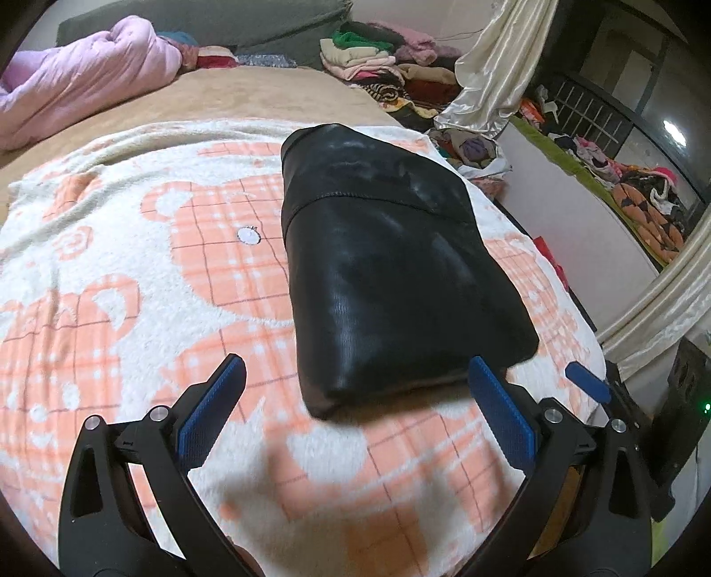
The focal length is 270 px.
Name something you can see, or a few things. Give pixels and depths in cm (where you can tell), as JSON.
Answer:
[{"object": "black leather jacket", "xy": [391, 275], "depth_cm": 18.6}, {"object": "pink quilt", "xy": [76, 89]}, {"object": "orange-and-white checked blanket", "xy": [133, 310], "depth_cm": 18.7}]

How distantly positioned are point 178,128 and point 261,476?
0.544 meters

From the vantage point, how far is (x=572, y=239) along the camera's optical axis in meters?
1.248

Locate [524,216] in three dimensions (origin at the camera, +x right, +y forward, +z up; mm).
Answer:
(1116, 1523, 428)

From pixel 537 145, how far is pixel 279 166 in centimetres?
174.1

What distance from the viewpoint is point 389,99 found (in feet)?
4.376

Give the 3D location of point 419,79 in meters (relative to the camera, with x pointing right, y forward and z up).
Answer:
(0.400, 1.319, 1.249)

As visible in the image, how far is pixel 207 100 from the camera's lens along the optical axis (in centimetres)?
58.4

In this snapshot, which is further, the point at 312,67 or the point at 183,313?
the point at 312,67

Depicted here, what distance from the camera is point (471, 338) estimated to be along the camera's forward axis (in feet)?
0.598

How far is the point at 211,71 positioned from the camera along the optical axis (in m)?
0.910

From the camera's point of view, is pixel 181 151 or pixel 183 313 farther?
pixel 181 151

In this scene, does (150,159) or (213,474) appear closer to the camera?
(213,474)

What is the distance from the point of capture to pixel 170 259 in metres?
0.236

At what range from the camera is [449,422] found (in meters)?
0.219

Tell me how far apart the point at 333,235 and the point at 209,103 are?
72.7cm

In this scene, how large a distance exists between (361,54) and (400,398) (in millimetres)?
1689

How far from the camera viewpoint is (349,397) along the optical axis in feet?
0.480
